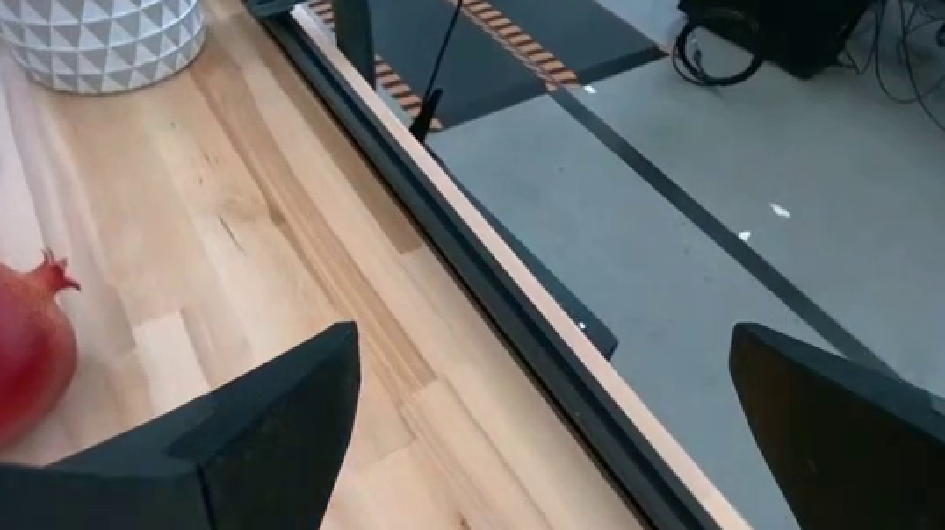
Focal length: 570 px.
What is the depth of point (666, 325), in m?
1.304
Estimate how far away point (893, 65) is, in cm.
212.7
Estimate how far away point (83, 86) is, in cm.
38.5
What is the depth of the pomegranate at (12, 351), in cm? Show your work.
Actual span ≈ 6.9 cm
Opposite edges: (12, 269), (12, 443)
Span in the image = 443 - 269 = 174 px
Distance = focal length * actual span / span in the image = 570 * 6.9 / 174 = 22.6 cm
